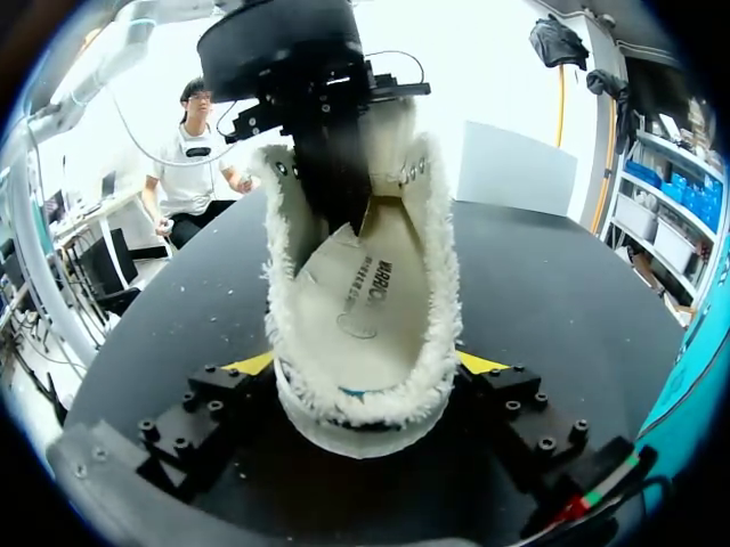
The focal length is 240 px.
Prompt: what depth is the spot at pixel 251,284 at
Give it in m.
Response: about 0.169 m

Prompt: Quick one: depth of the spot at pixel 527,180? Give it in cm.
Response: about 34.6 cm

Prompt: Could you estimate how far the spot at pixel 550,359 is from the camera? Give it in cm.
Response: about 11.0 cm

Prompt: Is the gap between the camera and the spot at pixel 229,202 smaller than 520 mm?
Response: no

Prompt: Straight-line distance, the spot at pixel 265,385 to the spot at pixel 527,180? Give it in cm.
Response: about 47.8 cm

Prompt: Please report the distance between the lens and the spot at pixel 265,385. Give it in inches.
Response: about 3.1 in

